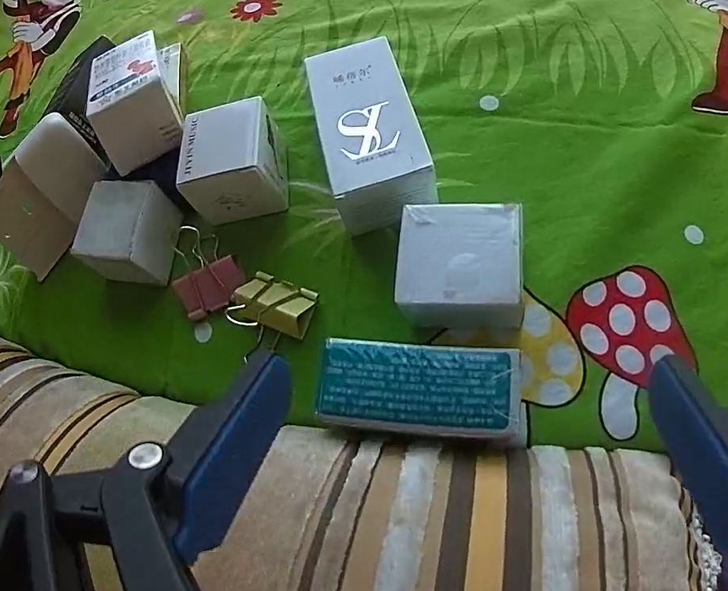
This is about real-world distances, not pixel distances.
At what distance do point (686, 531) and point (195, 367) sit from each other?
212 mm

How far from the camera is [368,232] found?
21.7cm

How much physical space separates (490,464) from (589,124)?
170 millimetres

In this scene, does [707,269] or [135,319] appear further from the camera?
[135,319]

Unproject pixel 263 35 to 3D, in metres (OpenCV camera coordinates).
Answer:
(-0.073, -0.164, 0.285)

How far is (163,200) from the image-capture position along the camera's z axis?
0.726 feet

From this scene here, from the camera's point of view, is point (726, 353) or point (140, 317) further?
point (140, 317)

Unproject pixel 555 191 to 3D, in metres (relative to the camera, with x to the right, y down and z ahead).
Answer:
(0.086, -0.047, 0.207)

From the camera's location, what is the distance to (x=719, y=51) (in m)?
0.213

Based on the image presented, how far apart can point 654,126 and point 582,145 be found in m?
0.042

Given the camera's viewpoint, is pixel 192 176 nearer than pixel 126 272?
Yes

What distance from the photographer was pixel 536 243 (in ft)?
0.659

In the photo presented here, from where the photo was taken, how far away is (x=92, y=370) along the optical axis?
0.749 ft

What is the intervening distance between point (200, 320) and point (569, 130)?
0.658 ft

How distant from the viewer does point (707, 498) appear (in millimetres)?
69

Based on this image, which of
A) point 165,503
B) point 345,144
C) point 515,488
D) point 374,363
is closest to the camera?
point 165,503

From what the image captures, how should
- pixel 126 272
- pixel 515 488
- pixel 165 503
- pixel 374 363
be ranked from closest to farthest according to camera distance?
pixel 165 503
pixel 515 488
pixel 374 363
pixel 126 272

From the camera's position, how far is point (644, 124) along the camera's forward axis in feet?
0.683

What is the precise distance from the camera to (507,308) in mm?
164

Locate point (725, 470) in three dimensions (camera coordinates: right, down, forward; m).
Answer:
(0.059, 0.033, 0.064)

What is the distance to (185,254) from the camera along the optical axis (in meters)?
0.237

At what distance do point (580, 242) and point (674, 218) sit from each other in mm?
49

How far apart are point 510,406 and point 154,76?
0.658 ft
